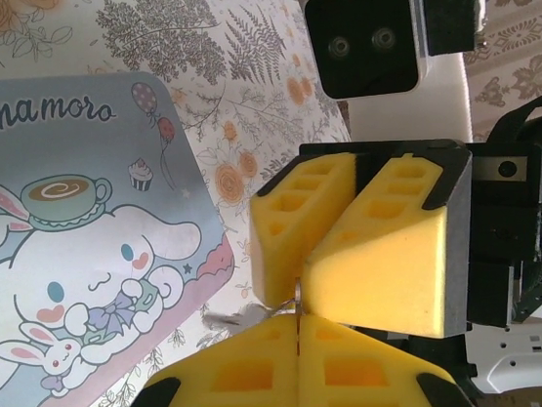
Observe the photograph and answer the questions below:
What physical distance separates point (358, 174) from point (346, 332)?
0.070 m

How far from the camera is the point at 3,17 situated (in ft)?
0.749

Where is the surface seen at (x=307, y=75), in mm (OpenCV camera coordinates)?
(54, -191, 561)

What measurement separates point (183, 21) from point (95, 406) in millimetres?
319

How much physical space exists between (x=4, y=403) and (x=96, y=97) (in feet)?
0.414

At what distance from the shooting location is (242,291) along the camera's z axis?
0.350m

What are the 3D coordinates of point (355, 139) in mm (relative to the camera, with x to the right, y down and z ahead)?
(38, -28, 166)

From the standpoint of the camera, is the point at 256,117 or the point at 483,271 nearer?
the point at 483,271

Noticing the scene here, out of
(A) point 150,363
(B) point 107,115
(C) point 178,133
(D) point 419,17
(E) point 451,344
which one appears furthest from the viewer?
(E) point 451,344

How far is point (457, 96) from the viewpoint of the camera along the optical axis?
5.69 inches

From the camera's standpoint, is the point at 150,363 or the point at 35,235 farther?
the point at 150,363

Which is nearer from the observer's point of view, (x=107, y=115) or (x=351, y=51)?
(x=351, y=51)

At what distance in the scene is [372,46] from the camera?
137 mm

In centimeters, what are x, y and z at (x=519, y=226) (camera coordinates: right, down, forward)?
(8.9, 0.8, 13.1)

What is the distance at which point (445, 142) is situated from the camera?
131 mm

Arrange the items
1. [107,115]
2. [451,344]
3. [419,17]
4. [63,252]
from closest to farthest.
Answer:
[419,17], [63,252], [107,115], [451,344]

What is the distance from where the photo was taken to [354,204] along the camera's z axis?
10.4cm

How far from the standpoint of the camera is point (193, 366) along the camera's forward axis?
0.226ft

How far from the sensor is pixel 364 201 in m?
0.105

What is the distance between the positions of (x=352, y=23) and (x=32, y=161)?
0.133 m

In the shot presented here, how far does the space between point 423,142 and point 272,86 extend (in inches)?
14.19

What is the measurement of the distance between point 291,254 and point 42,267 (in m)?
0.105

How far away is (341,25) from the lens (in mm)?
138
